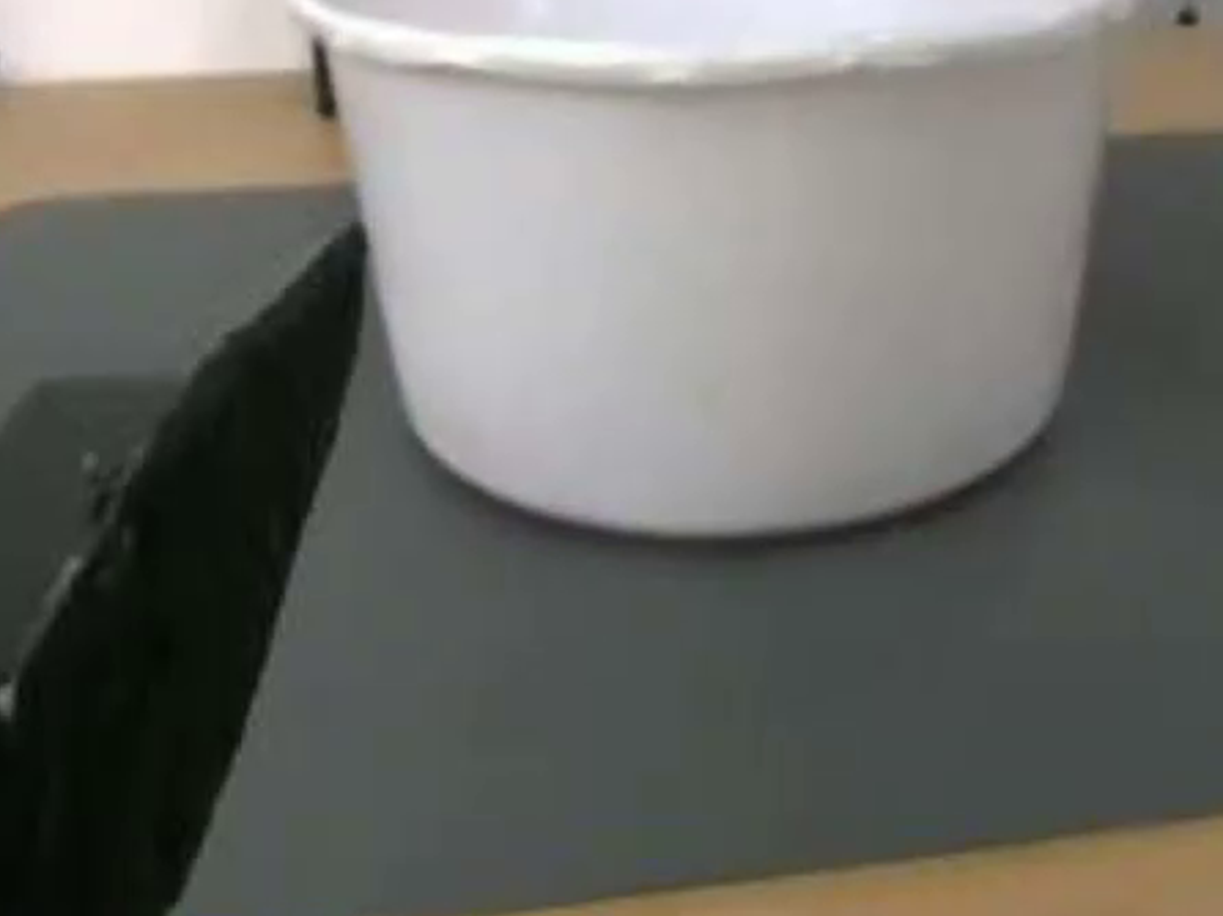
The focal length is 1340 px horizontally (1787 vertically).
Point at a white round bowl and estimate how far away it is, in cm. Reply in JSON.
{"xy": [728, 190], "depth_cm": 29.0}
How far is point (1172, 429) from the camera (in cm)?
36.9
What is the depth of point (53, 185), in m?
0.598
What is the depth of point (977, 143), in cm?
30.5
